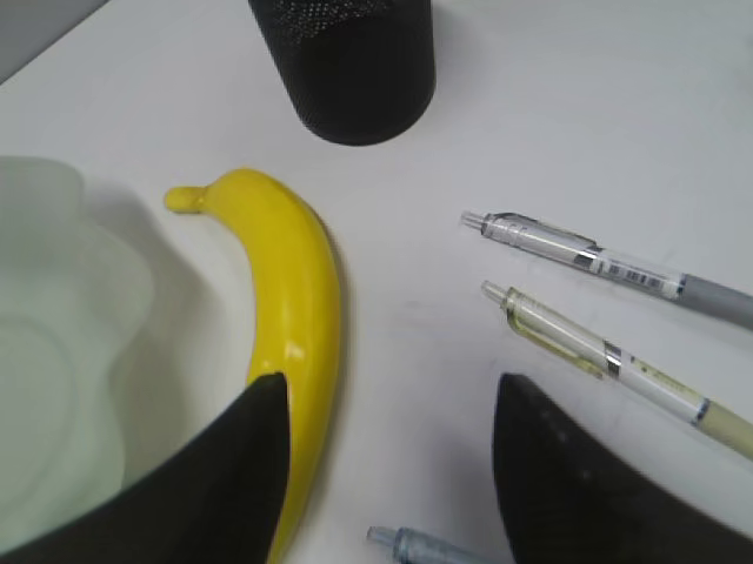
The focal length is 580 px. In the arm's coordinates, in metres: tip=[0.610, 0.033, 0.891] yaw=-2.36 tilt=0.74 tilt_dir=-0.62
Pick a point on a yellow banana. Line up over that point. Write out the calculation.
Yellow banana: at (293, 295)
Spot straight below the gripper: (427, 453)
Offset right in the image ≈ -0.051 m
Offset up in the image ≈ 0.059 m
Image right, in the arm's axes = (cos(yaw), sin(yaw)) = (cos(-2.36), sin(-2.36)) = (-0.710, -0.704)
Image up, in the arm's axes = (-sin(yaw), cos(yaw)) = (0.704, -0.710)
Move = offset right × image right + offset up × image up = -0.051 × (-0.710, -0.704) + 0.059 × (0.704, -0.710) = (0.078, -0.006) m
Target = tip + move = (0.610, 0.033) + (0.078, -0.006) = (0.688, 0.027) m
Distance to move = √(0.078² + (-0.006)²) = 0.078 m
Lined up to begin with (within 0.02 m)? 0.078 ≥ 0.02, so no
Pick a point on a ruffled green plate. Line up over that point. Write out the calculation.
Ruffled green plate: at (59, 354)
Spot straight below the gripper: (427, 453)
Offset right in the image ≈ -0.168 m
Offset up in the image ≈ 0.042 m
Image right, in the arm's axes = (cos(yaw), sin(yaw)) = (cos(-2.36), sin(-2.36)) = (-0.710, -0.704)
Image up, in the arm's axes = (-sin(yaw), cos(yaw)) = (0.704, -0.710)
Move = offset right × image right + offset up × image up = -0.168 × (-0.710, -0.704) + 0.042 × (0.704, -0.710) = (0.149, 0.088) m
Target = tip + move = (0.610, 0.033) + (0.149, 0.088) = (0.759, 0.121) m
Distance to move = √(0.149² + 0.088²) = 0.173 m
Lined up to begin with (within 0.02 m)? 0.173 ≥ 0.02, so no
